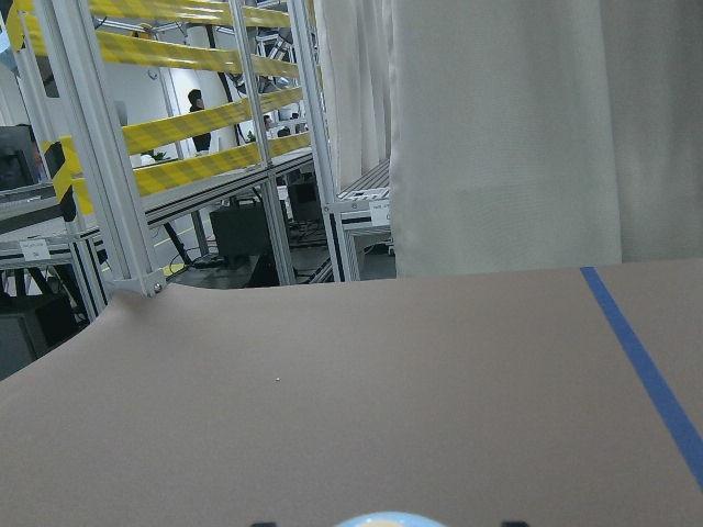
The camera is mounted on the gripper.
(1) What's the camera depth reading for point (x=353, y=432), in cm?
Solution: 25.5 cm
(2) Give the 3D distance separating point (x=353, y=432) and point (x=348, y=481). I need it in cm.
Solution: 3.6 cm
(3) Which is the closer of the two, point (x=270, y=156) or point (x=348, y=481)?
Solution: point (x=348, y=481)
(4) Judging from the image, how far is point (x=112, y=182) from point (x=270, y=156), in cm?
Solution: 175.0 cm
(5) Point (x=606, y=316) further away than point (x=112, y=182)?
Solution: no
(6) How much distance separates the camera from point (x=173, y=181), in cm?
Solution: 164.8 cm
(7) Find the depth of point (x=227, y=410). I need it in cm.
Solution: 29.8 cm
